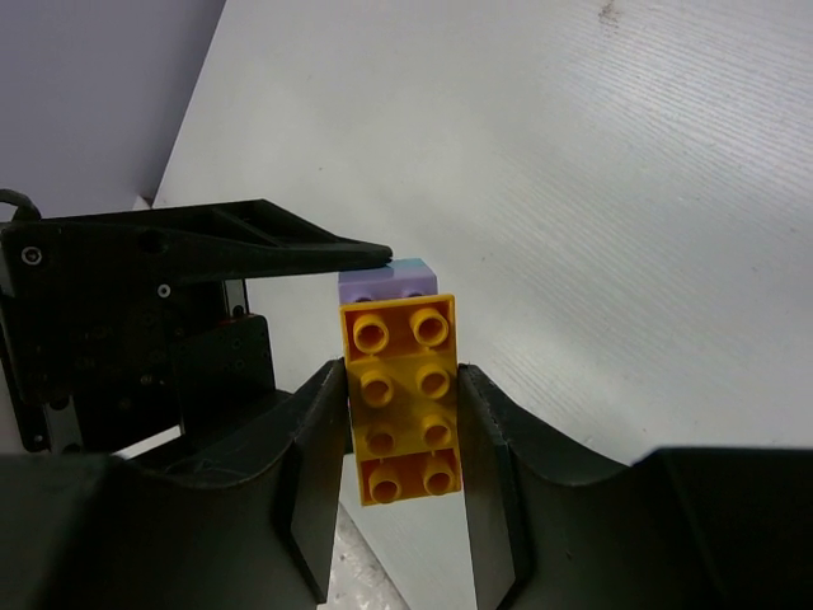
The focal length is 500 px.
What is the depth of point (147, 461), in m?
0.181
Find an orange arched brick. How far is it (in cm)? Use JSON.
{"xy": [400, 395], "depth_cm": 14.4}
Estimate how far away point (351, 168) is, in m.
0.466
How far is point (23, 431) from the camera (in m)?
0.170
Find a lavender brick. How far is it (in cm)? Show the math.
Pixel: (382, 272)
Endpoints: (338, 285), (434, 275)
Size in the image = sqrt((434 - 338)^2 + (285 - 275)^2) = 97 px
Actual size ≈ 3.0 cm
Distance = focal length * actual size / size in the image = 500 * 3.0 / 97 = 15.5 cm
